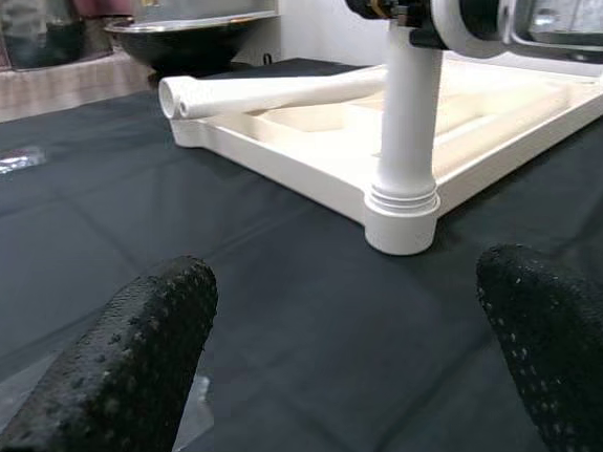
Q1. please estimate depth for point (85, 337)
[centimetres] No need to be exact. Just the number.
A1. 7

Q2. For point (159, 61) and point (373, 264), whose distance to the camera is larger?
A2. point (159, 61)

Q3. Depth comparison between point (194, 170) and point (311, 196): which is farther?
A3. point (194, 170)

Q4. What's the distance between point (85, 337) and point (141, 117)? [centimetres] No need to be exact. Just the number.
A4. 58

Q5. Give me the depth of point (141, 117). [centimetres] No need to be exact. Just the number.
A5. 59

